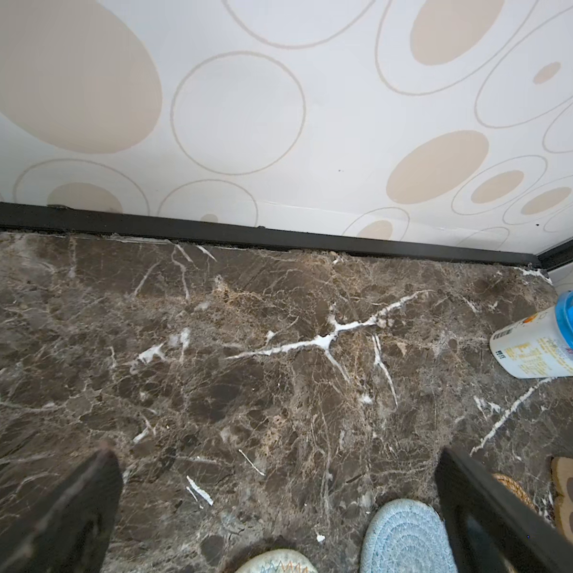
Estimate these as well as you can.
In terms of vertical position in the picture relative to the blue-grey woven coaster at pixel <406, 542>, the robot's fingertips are further up.
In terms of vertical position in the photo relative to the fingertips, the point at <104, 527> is further down.
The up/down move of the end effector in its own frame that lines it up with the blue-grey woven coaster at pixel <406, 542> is 8.6 inches down.
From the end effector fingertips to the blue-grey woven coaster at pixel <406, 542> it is 10.2 inches.
